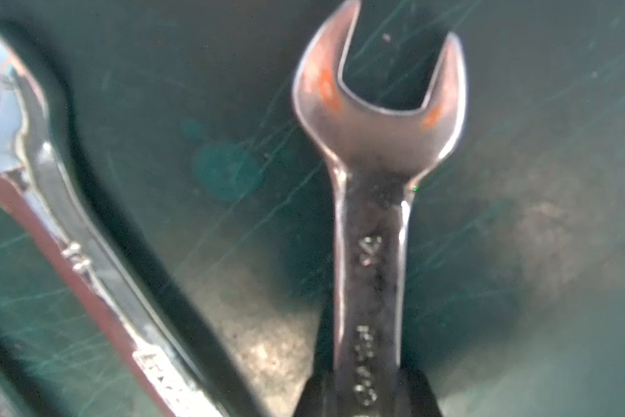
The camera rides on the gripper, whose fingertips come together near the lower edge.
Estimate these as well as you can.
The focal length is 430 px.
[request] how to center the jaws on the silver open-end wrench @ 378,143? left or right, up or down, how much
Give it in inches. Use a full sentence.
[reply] The in-plane displacement between the gripper axis and the silver open-end wrench @ 378,143 amounts to 0 in right and 2 in up.
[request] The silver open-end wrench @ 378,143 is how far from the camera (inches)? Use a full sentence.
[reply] The z-distance from the camera to the silver open-end wrench @ 378,143 is 3 in.
